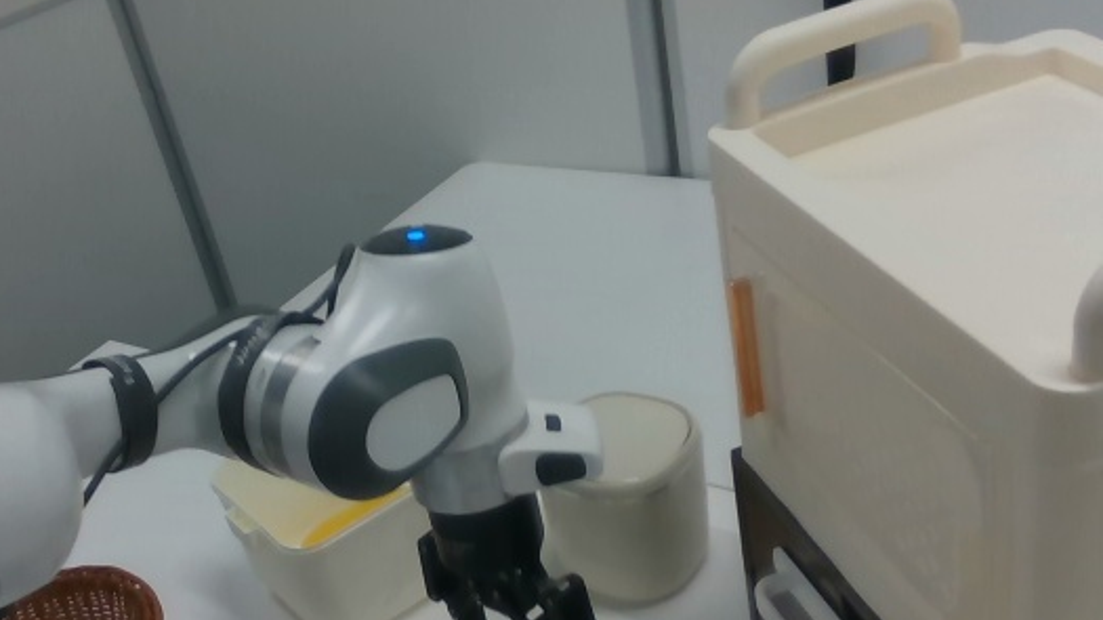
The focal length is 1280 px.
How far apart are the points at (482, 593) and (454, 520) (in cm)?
9.0
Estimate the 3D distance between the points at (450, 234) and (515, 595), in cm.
25.9
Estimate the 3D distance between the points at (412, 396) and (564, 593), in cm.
19.8
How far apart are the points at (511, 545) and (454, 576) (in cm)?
12.7
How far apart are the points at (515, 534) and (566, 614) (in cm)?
6.2
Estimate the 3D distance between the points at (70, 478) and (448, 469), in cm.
27.1
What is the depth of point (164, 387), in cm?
76.1
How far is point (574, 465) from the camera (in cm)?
81.2
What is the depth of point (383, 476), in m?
0.729
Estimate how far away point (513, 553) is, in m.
0.845
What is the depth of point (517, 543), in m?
0.844
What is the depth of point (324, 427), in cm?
70.9
